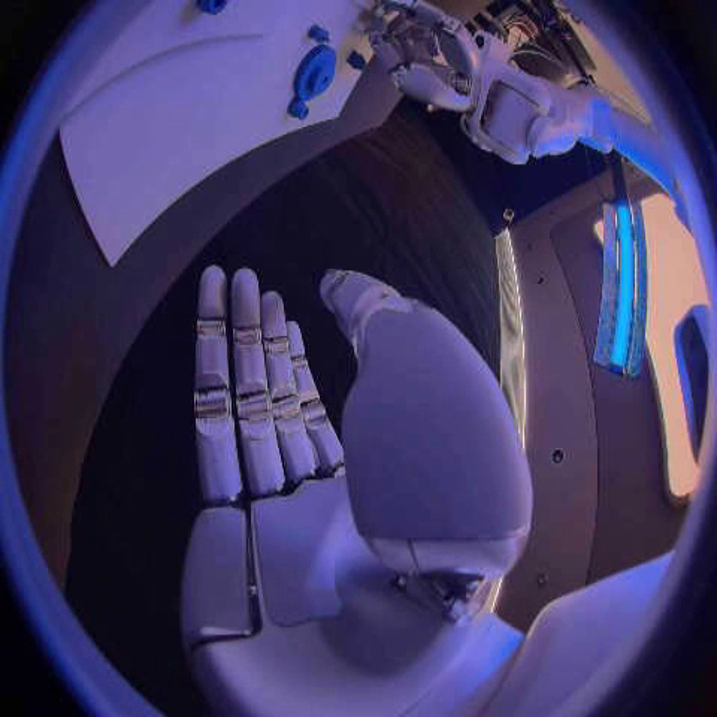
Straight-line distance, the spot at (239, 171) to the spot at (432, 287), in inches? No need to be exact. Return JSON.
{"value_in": 40}
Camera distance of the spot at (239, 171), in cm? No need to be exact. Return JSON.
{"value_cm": 18}
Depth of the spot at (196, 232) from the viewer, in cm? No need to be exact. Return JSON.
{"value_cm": 18}
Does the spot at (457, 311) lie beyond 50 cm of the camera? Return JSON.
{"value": true}
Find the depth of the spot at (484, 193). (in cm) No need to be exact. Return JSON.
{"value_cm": 200}
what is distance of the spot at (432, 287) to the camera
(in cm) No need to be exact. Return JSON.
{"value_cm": 101}
